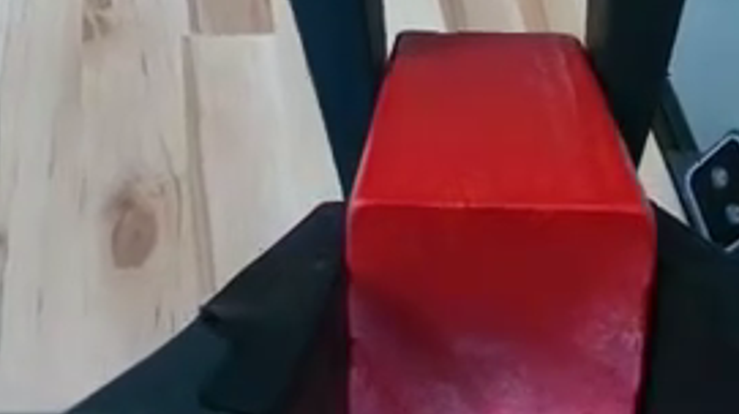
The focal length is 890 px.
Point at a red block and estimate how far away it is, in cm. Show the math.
Pixel: (500, 224)
Opposite edges: (347, 240), (652, 250)
Apparent size = √((652 − 347)² + (250 − 240)²) = 305 px
Physical size ≈ 3.0 cm
Depth = focal length × physical size / apparent size = 890 × 3.0 / 305 = 8.8 cm
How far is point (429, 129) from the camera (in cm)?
10.6
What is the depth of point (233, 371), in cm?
6.5
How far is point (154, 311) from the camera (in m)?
0.34
